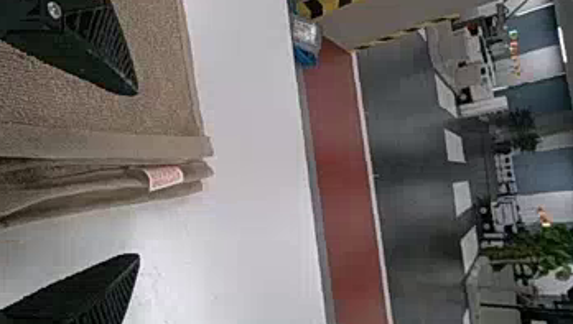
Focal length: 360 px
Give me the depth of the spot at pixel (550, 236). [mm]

Approximately 7441 mm.

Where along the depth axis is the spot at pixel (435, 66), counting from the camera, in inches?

Close to 243.4 in.

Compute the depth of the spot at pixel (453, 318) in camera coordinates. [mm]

4581 mm or so.

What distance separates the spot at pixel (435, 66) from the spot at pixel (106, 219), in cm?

That's roughly 672.4 cm.

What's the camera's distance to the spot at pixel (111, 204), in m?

0.222 m, roughly.

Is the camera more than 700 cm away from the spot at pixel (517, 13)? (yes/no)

yes

